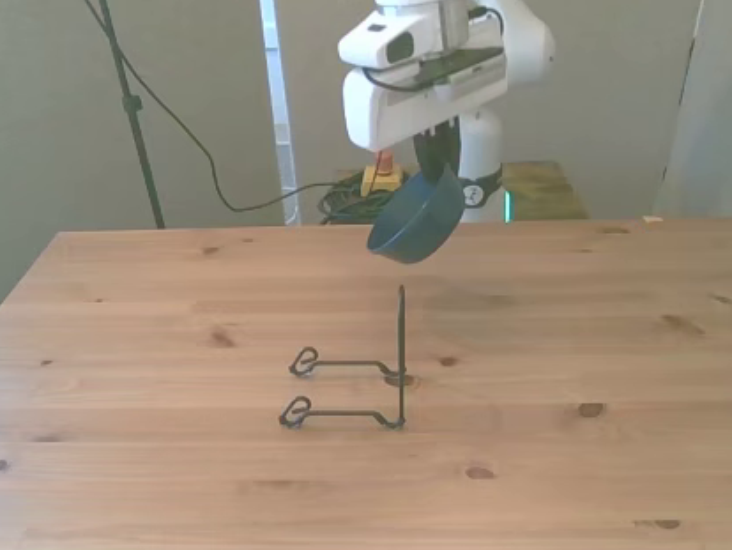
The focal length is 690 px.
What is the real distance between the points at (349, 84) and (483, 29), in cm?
16.3
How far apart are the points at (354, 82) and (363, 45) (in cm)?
3.5
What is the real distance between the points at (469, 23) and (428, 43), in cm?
9.6
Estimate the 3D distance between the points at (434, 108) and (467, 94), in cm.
4.8
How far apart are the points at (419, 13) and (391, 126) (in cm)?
10.7
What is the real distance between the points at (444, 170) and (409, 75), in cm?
12.4
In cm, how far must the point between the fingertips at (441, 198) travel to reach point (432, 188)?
1.9
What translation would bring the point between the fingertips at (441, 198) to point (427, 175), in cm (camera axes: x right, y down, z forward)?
-1.8, -2.3, -1.9
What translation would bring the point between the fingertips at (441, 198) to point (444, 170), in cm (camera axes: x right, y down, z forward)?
0.1, -2.8, -2.7
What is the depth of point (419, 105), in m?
0.69
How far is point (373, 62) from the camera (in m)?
0.63
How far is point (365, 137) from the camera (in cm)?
66.5
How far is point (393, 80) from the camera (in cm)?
65.8
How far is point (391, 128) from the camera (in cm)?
67.8
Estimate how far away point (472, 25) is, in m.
0.72
